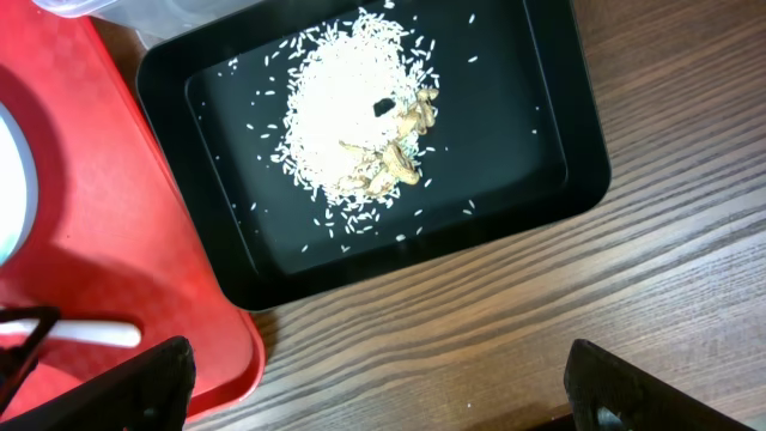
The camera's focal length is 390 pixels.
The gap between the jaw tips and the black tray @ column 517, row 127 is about 23 centimeters.
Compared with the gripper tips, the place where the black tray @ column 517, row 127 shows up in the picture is higher.
